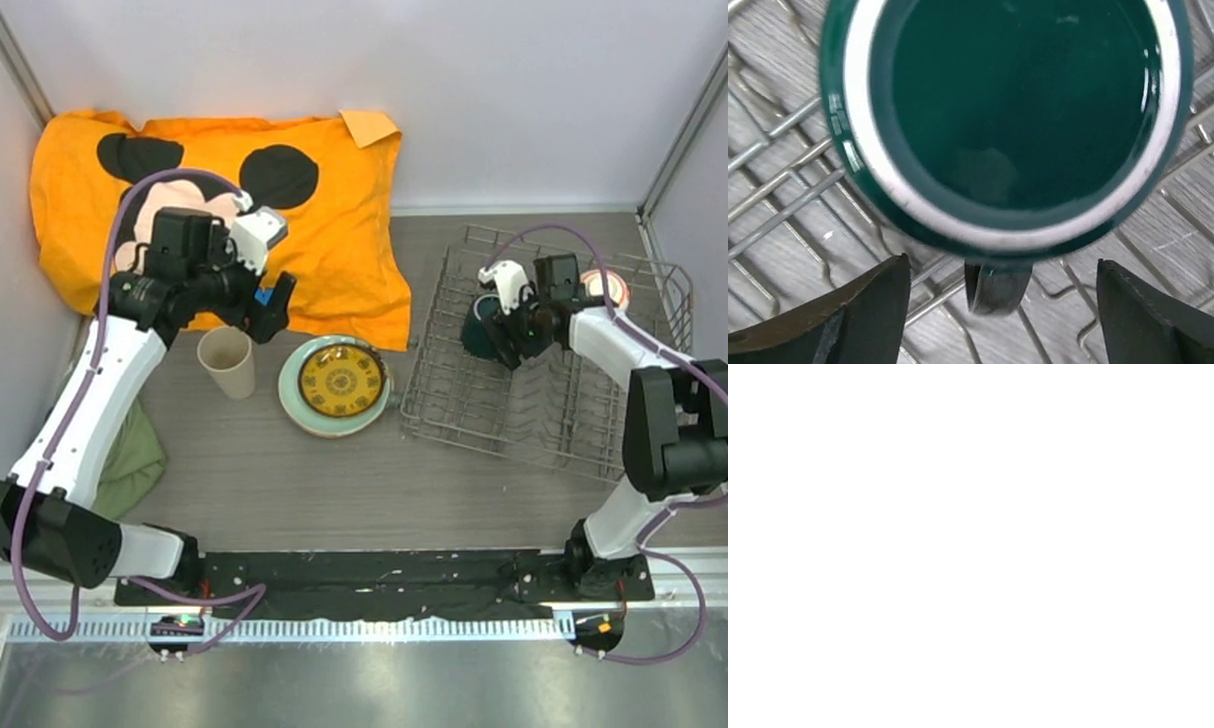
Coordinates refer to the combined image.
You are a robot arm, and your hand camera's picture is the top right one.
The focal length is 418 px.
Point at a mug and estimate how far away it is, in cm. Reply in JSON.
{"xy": [1008, 91], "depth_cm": 8.5}
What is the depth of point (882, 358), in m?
0.114
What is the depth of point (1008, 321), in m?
0.207
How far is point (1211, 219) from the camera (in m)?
0.204
